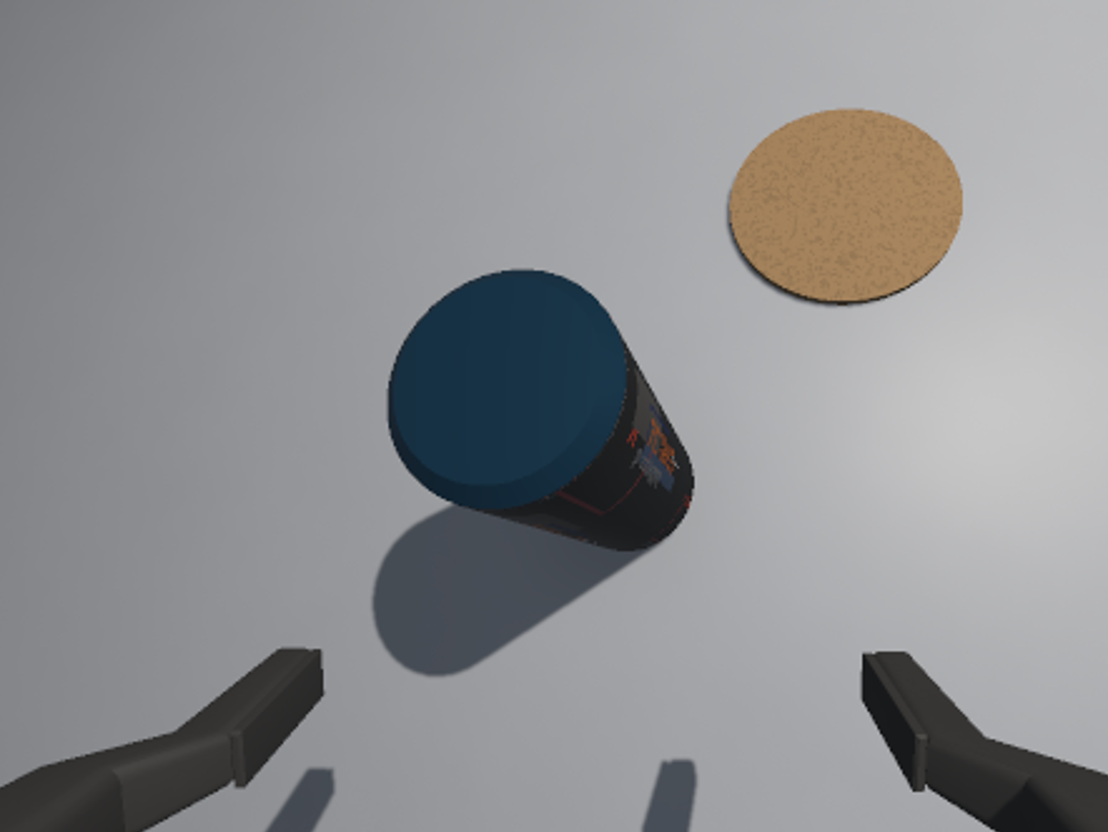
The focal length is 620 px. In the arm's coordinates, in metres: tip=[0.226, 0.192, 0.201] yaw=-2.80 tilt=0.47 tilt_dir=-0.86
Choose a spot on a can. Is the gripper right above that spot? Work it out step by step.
Can: at (537, 414)
Going straight down, the gripper lands at: (679, 633)
Offset right in the image ≈ -0.009 m
Offset up in the image ≈ 0.047 m
Image right, in the arm's axes = (cos(yaw), sin(yaw)) = (cos(-2.80), sin(-2.80)) = (-0.942, -0.335)
Image up, in the arm's axes = (-sin(yaw), cos(yaw)) = (0.335, -0.942)
Move = offset right × image right + offset up × image up = -0.009 × (-0.942, -0.335) + 0.047 × (0.335, -0.942) = (0.024, -0.041) m
Target = tip + move = (0.226, 0.192) + (0.024, -0.041) = (0.250, 0.151) m
Length of the move = √(0.024² + (-0.041)²) = 0.048 m
Lined up (within 0.02 m)? 0.048 ≥ 0.02, so no
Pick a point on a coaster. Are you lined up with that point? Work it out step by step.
Coaster: at (846, 206)
Going straight down, the gripper lands at: (679, 633)
Offset right in the image ≈ 0.076 m
Offset up in the image ≈ 0.172 m
Image right, in the arm's axes = (cos(yaw), sin(yaw)) = (cos(-2.80), sin(-2.80)) = (-0.942, -0.335)
Image up, in the arm's axes = (-sin(yaw), cos(yaw)) = (0.335, -0.942)
Move = offset right × image right + offset up × image up = 0.076 × (-0.942, -0.335) + 0.172 × (0.335, -0.942) = (-0.014, -0.187) m
Target = tip + move = (0.226, 0.192) + (-0.014, -0.187) = (0.212, 0.005) m
Length of the move = √((-0.014)² + (-0.187)²) = 0.188 m
Lined up (within 0.02 m)? 0.188 ≥ 0.02, so no
